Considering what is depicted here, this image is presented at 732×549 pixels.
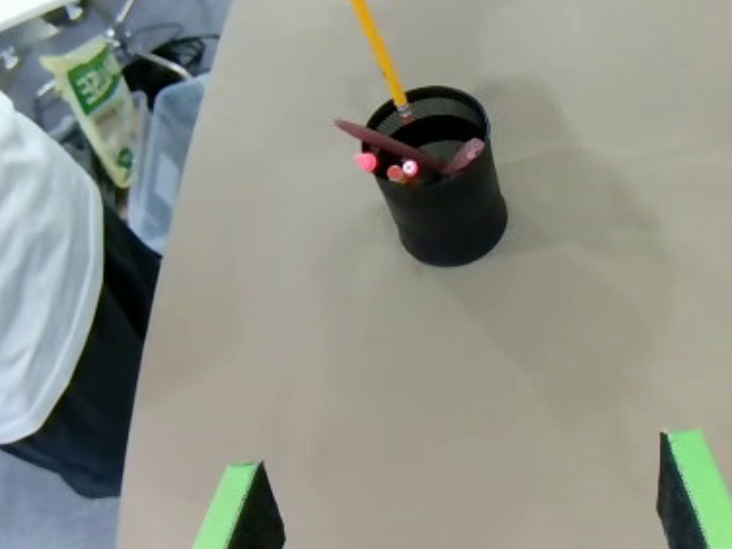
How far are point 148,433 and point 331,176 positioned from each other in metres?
0.25

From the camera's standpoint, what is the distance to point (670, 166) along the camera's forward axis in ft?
1.61

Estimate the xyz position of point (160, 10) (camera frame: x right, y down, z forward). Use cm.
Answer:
(-77.0, -95.2, 239.5)

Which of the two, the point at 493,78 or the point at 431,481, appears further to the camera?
the point at 493,78

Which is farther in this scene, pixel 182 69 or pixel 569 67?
pixel 182 69

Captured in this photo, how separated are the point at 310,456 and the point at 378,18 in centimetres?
42.0

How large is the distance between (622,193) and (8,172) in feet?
1.82

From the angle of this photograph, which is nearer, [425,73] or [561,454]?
[561,454]

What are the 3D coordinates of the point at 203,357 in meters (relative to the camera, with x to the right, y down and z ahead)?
(-0.125, 0.063, 0.529)

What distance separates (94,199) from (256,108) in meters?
0.25

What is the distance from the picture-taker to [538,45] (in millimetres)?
584

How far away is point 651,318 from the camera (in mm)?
440

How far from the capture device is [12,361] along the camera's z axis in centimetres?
64.1

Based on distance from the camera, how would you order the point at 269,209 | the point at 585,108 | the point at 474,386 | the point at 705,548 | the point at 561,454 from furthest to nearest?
1. the point at 269,209
2. the point at 585,108
3. the point at 474,386
4. the point at 561,454
5. the point at 705,548

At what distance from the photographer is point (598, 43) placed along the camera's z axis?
568mm

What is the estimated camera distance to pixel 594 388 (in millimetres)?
430

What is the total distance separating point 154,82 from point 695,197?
190.8 centimetres

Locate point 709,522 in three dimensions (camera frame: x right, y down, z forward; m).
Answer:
(0.056, 0.042, 0.102)

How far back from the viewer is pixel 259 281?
547mm

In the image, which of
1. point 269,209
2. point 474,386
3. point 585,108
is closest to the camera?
point 474,386

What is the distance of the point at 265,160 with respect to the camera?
60.7 cm

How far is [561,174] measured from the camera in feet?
1.69

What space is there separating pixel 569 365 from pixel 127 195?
163.7cm
